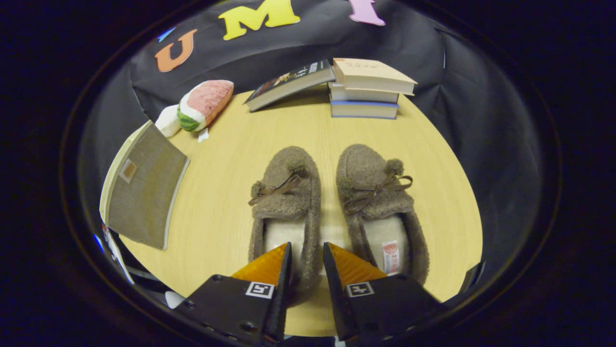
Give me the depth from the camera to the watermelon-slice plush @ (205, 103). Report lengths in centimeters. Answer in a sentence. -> I'd say 33.1 cm.
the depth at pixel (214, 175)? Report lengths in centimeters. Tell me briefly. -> Looks like 27.4 cm.
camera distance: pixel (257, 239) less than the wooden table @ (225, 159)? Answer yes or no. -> Yes
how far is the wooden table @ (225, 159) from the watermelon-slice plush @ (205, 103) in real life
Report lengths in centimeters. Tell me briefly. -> Roughly 25.0 cm in a straight line.
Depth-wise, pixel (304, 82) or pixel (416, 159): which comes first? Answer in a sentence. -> Pretty sure it's pixel (416, 159).
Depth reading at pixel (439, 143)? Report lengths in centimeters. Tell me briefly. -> Roughly 26.3 cm from the viewpoint.
